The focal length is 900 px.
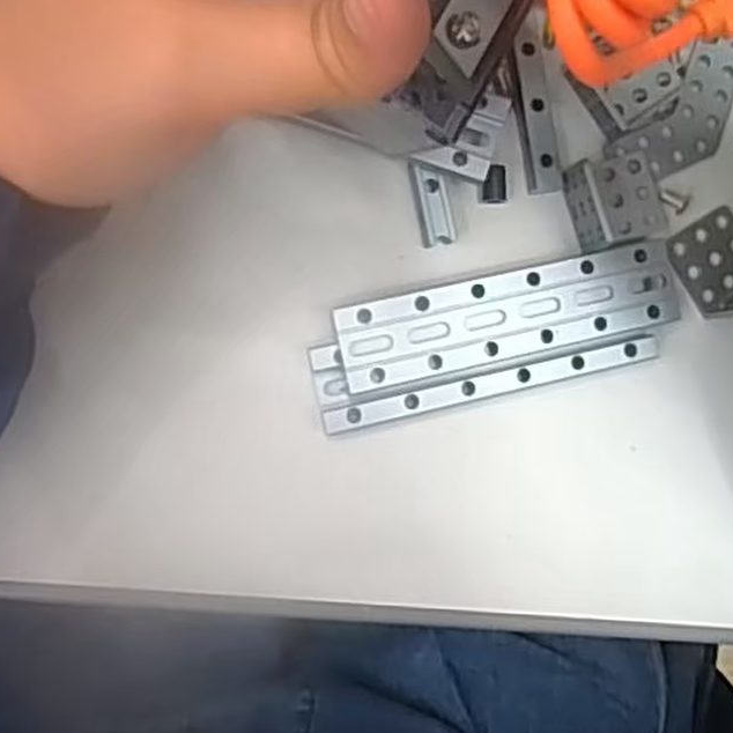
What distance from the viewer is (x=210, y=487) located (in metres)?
0.24

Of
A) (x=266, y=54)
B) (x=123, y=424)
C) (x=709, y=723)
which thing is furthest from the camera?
(x=709, y=723)

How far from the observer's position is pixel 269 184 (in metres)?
0.25

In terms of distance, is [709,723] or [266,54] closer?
[266,54]

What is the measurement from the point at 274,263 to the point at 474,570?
0.329ft

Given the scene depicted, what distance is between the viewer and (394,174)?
0.813ft

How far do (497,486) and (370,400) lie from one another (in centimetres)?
4.4

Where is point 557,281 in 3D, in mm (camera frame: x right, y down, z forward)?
(53, -24, 247)

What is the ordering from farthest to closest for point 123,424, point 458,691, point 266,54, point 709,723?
point 709,723, point 458,691, point 123,424, point 266,54

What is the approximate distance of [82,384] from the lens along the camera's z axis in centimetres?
24.0

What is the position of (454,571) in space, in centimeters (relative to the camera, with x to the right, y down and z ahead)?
(2.4, 5.5, 25.1)

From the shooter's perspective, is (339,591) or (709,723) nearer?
(339,591)

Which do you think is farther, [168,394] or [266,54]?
[168,394]

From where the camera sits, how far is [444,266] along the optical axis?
252 mm

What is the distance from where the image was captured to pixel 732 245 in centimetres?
26.3

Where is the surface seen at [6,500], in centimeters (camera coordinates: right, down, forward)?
(-8.9, 3.3, 23.1)

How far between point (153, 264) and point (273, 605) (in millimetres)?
96

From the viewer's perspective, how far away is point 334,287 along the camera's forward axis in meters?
0.25

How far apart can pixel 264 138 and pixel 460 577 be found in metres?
0.13

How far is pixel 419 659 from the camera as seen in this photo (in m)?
0.41

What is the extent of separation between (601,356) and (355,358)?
0.07 metres

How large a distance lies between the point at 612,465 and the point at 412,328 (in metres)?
0.07

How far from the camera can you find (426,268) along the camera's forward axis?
25.2cm
